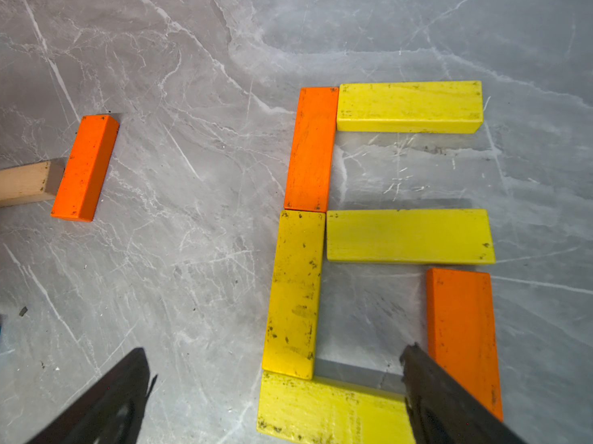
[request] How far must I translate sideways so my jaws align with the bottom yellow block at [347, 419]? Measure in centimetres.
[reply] 3.7 cm to the right or so.
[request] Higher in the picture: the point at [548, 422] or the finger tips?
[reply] In the picture, the finger tips appear higher than the point at [548, 422].
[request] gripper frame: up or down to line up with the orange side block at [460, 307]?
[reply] It's down.
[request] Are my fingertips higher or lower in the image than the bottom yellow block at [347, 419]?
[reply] In the image, the fingertips appear higher than the bottom yellow block at [347, 419].
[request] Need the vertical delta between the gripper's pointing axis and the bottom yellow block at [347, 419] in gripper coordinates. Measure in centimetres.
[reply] 6.7 cm down in the tool frame.
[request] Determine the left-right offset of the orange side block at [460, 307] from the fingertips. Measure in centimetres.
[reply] It comes to 9.7 cm to the right.
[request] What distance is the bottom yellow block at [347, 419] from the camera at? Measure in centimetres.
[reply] Estimated at 14.2 cm.
